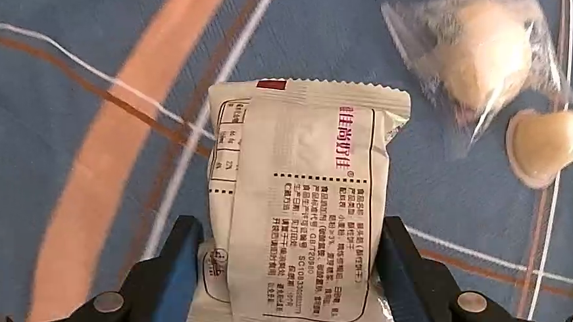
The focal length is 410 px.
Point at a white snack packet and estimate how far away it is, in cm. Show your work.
Position in the image: (300, 217)
Edges: (211, 208), (381, 219)
Span in pixels = √((381 - 211)² + (219 - 208)²) = 170 px
Physical span ≈ 4.8 cm
Depth = focal length × physical span / span in pixels = 410 × 4.8 / 170 = 11.6 cm
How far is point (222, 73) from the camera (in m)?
0.18
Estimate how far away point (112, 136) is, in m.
0.17
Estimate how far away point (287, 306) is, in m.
0.10
